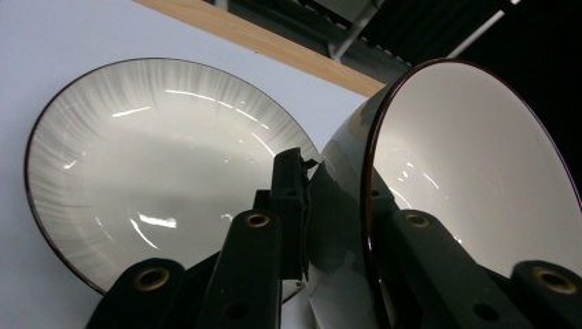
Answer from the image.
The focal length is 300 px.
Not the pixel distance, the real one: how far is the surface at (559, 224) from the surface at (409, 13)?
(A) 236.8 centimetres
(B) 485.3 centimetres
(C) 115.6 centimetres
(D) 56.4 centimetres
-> (A)
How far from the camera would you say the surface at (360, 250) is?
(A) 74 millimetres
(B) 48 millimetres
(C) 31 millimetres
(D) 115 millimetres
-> (A)
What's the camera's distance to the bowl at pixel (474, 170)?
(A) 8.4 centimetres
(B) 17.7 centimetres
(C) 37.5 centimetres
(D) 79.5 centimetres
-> (B)
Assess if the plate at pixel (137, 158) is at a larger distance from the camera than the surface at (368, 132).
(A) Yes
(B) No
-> (A)
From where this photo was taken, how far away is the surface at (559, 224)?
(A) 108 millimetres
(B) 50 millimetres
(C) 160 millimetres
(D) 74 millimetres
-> (C)
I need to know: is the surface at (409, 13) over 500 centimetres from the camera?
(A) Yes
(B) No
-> (B)
